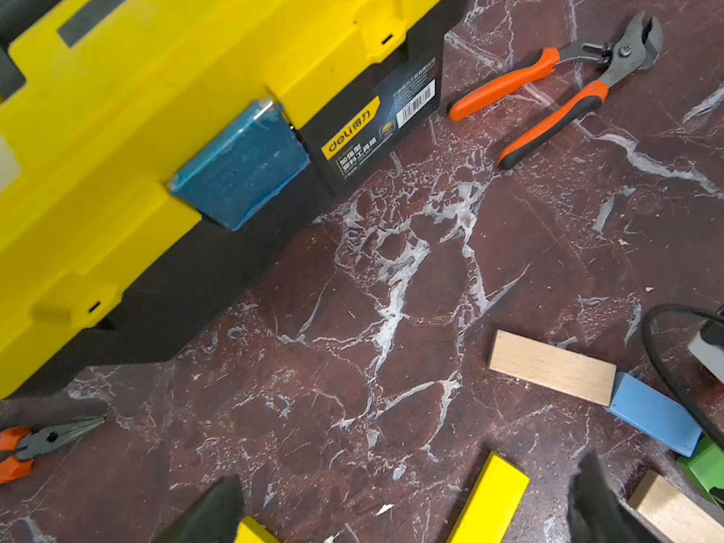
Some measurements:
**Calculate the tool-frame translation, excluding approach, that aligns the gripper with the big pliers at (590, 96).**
Shift 16.1 cm to the right and 7.4 cm up.

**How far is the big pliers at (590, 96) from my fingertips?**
Around 33.7 cm to the big pliers at (590, 96).

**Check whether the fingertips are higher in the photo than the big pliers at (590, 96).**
No.

